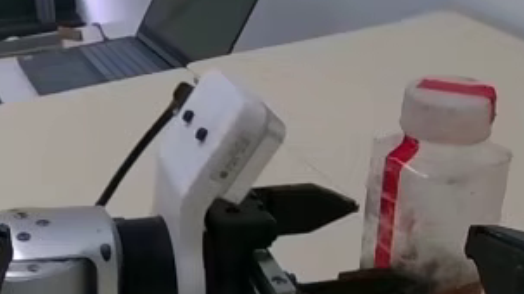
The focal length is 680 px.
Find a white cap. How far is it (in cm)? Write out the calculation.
Location: (447, 108)
Edge pixels: (404, 106), (493, 113)
Apparent size = sqrt((493 - 404)^2 + (113 - 106)^2) = 89 px
Actual size ≈ 3.6 cm
Distance = focal length * actual size / apparent size = 680 * 3.6 / 89 = 27.5 cm
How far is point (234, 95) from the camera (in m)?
0.257
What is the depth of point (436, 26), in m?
0.819
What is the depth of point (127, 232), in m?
0.286
